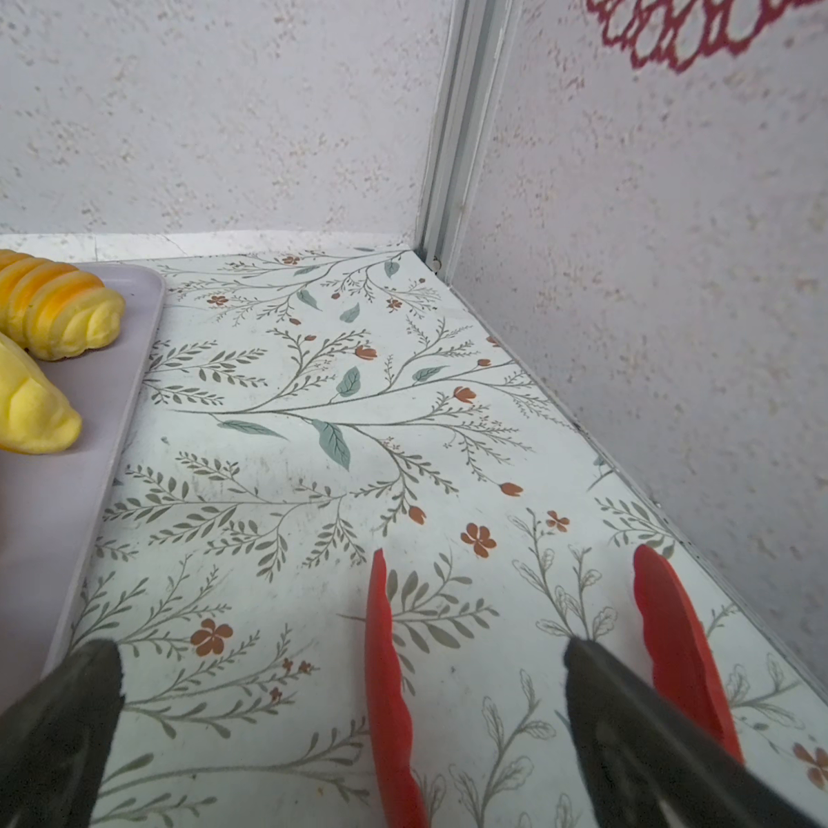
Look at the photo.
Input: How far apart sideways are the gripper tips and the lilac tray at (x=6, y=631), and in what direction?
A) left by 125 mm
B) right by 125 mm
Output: A
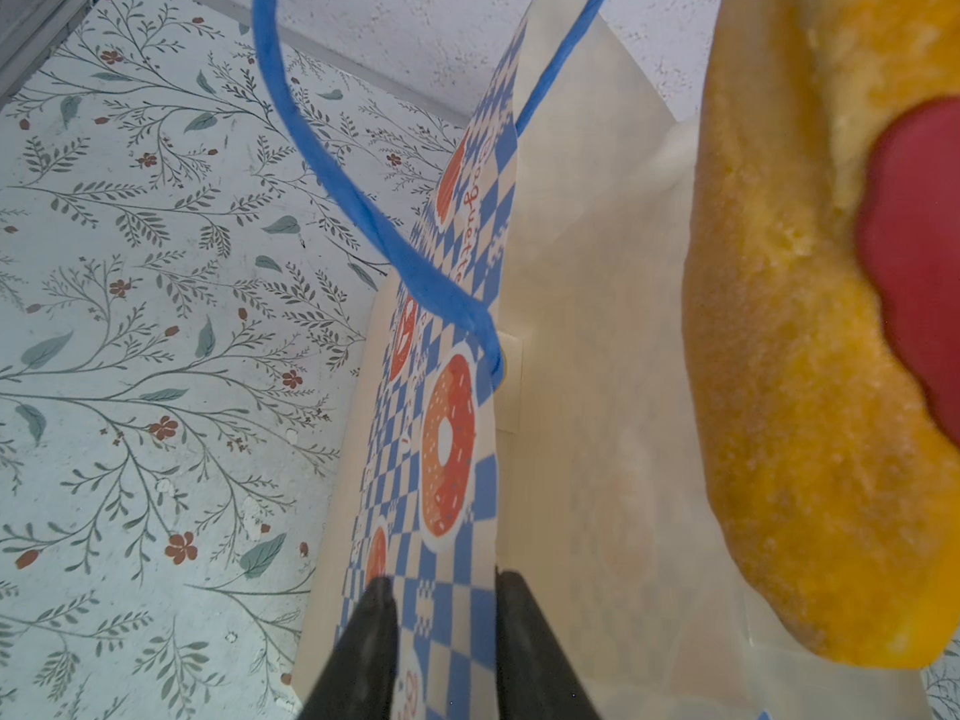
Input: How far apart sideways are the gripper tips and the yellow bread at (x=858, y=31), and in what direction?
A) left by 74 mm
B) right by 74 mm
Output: B
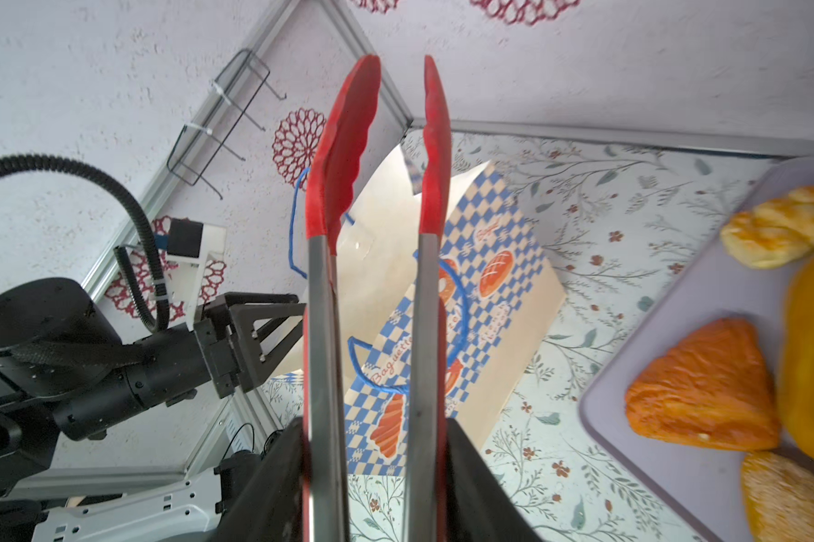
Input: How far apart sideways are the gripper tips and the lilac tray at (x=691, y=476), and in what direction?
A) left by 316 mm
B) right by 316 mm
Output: B
